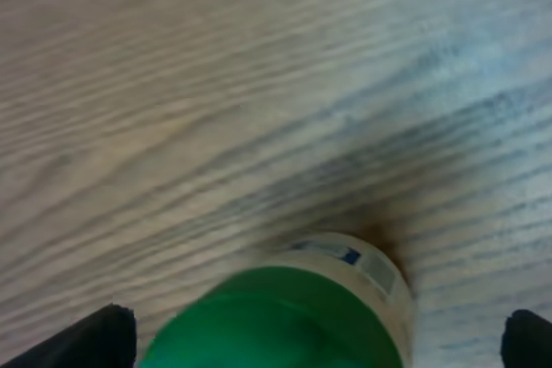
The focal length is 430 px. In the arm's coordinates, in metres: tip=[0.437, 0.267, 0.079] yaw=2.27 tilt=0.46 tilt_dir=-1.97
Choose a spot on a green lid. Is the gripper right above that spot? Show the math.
Green lid: at (279, 340)
Going straight down, the gripper lands at: (320, 330)
Error right in the image ≈ -0.008 m
Error up in the image ≈ 0.000 m
Image right, in the arm's axes = (cos(yaw), sin(yaw)) = (cos(2.27), sin(2.27)) = (-0.644, 0.765)
Image up, in the arm's axes = (-sin(yaw), cos(yaw)) = (-0.765, -0.644)
Move = error right * image right + error up * image up = -0.008 * (-0.644, 0.765) + 0.000 * (-0.765, -0.644) = (0.005, -0.006) m
Goal = tip + move = (0.437, 0.267) + (0.005, -0.006) = (0.442, 0.261) m
Length of the move = sqrt(0.005^2 + (-0.006)^2) = 0.008 m
Lined up (within 0.02 m)? 0.008 < 0.02, so yes
